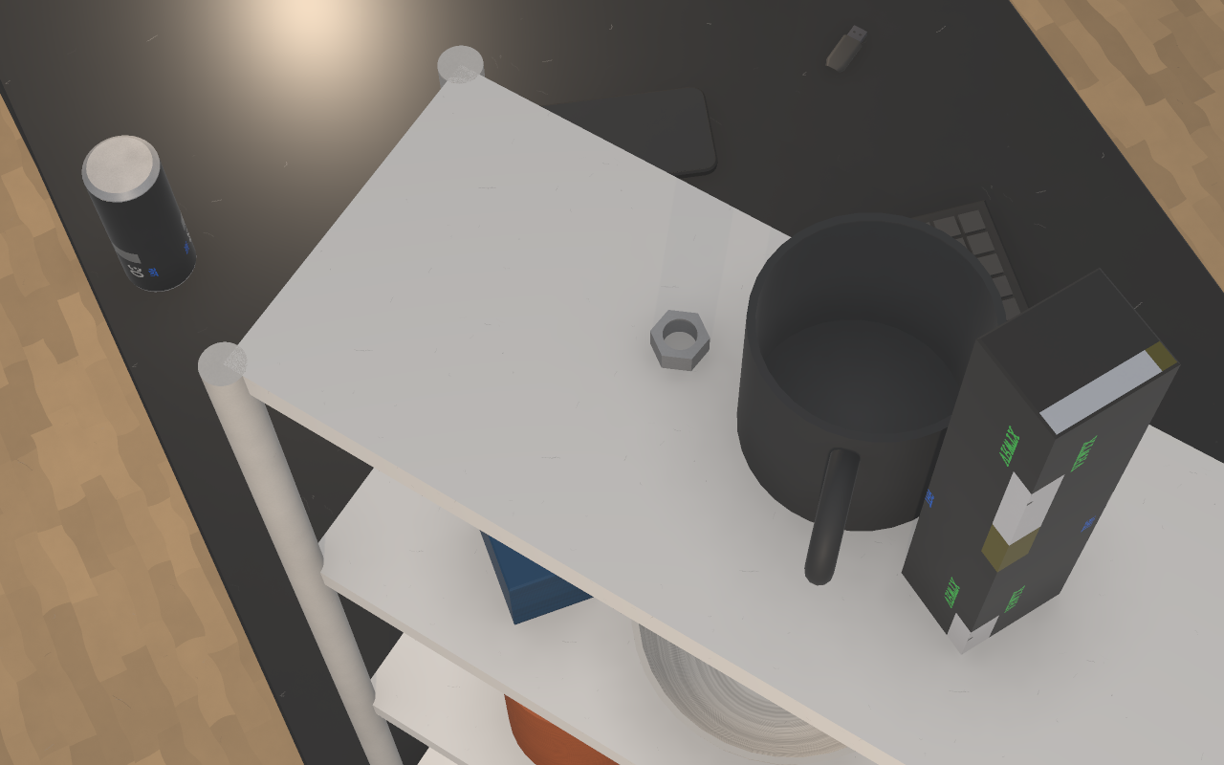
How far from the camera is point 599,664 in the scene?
913 mm

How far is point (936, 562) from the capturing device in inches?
26.56

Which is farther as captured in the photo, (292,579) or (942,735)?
(292,579)

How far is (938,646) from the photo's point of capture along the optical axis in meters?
0.702

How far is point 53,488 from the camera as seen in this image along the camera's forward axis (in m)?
2.114

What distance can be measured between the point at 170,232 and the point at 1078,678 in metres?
0.893

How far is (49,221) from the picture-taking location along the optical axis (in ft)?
7.406

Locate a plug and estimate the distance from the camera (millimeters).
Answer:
(845, 50), 1562 millimeters

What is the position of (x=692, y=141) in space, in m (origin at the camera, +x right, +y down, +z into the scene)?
(0.061, -0.182, 1.526)

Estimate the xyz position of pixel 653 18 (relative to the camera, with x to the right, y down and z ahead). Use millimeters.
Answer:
(33, -285, 1586)

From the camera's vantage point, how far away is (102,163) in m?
1.375

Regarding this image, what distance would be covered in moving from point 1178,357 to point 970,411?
0.917 metres

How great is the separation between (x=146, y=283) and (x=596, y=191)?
2.489 feet

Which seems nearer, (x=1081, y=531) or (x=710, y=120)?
(x=1081, y=531)

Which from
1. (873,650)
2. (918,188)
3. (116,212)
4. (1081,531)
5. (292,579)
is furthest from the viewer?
(918,188)

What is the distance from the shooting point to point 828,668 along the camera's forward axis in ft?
2.293

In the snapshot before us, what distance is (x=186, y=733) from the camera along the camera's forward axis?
6.545 feet

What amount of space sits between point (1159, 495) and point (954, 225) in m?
0.772

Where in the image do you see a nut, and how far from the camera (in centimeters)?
(674, 325), 75.3 centimeters
